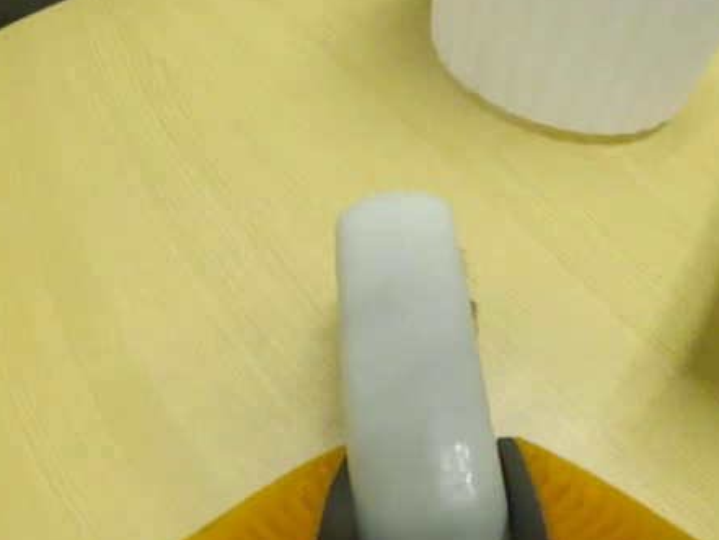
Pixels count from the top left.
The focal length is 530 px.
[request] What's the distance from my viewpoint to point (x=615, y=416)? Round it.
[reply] That's 0.22 metres.
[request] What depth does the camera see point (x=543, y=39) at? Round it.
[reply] Somewhere near 0.25 metres.
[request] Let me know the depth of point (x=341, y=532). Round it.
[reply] Around 0.11 metres.
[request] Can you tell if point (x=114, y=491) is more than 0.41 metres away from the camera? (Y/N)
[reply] N
